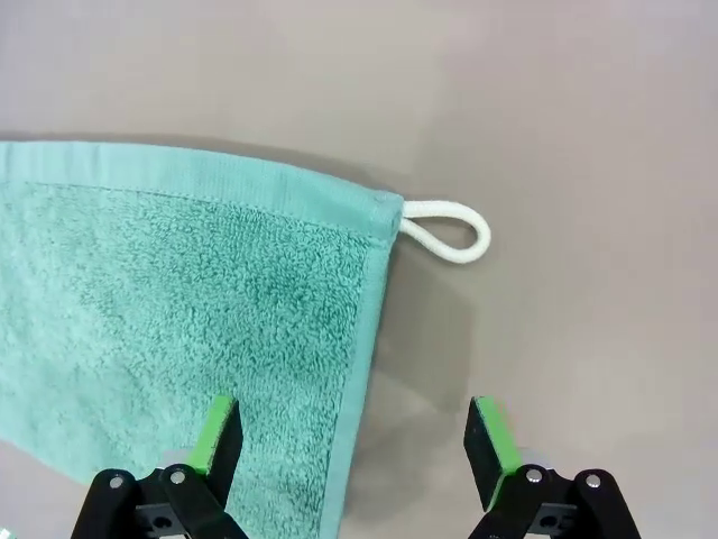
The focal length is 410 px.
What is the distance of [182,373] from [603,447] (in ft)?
0.64

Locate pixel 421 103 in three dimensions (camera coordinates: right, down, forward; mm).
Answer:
(20, -57, 124)

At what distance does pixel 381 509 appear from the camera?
0.17 metres

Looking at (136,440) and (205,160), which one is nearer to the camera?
(205,160)

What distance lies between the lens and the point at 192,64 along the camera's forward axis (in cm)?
12.2

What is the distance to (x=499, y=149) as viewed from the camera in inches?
4.97

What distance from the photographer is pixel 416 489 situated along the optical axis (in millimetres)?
169

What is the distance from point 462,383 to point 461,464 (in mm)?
44

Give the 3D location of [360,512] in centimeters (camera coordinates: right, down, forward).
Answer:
(0.0, 11.4, 17.6)

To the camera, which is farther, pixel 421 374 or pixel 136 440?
pixel 136 440

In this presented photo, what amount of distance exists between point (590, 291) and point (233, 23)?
0.535 ft

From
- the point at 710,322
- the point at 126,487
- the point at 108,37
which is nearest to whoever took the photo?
the point at 126,487

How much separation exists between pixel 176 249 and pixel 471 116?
4.51 inches

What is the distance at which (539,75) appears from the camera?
0.12 m

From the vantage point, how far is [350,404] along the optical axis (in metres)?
0.15

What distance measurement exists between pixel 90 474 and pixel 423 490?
19.5 centimetres

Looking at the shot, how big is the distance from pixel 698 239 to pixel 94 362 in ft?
0.90

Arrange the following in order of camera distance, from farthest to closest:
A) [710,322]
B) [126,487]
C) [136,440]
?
1. [136,440]
2. [710,322]
3. [126,487]

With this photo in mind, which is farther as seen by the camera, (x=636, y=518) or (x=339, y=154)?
(x=636, y=518)

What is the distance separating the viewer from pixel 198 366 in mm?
155

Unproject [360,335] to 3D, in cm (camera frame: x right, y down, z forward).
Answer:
(0.0, 2.1, 14.5)

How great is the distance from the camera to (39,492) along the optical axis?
0.20 m

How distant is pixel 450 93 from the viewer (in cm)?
12.2
